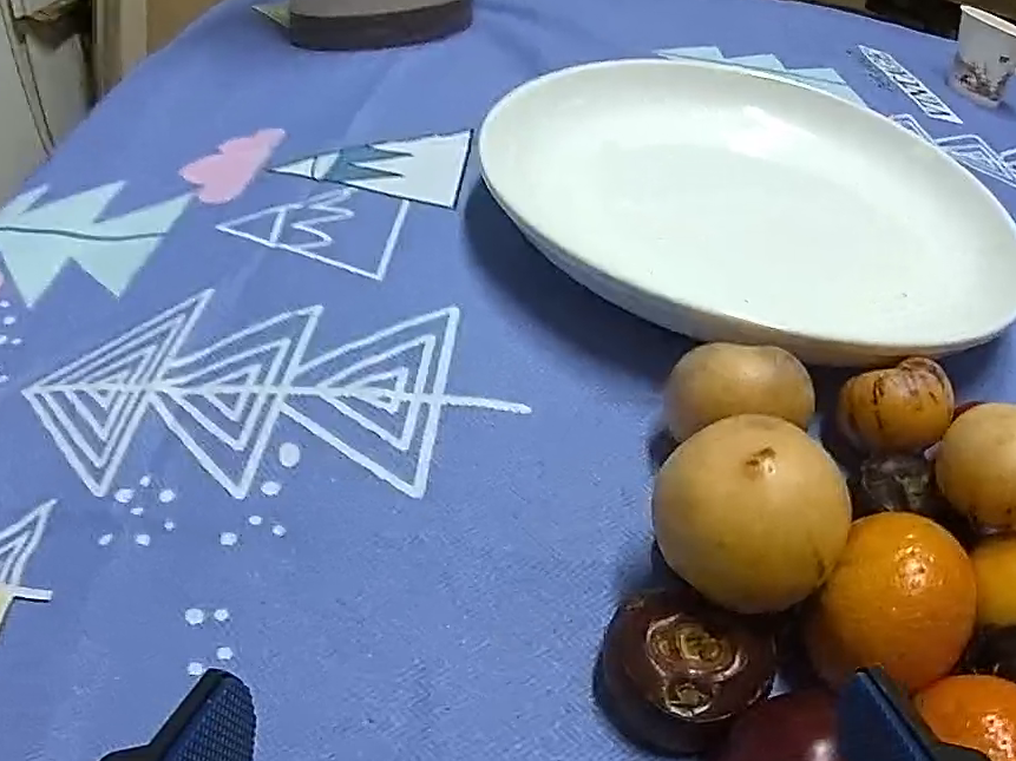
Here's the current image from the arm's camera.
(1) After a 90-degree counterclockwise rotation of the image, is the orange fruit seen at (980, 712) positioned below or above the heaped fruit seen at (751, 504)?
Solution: Above
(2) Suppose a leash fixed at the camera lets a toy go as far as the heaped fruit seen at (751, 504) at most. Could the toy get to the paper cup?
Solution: No
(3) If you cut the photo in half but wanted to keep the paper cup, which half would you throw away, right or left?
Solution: Left
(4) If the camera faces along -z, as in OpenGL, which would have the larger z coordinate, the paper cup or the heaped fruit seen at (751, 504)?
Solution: The heaped fruit
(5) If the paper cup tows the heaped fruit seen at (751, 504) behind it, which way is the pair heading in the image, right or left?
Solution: Right
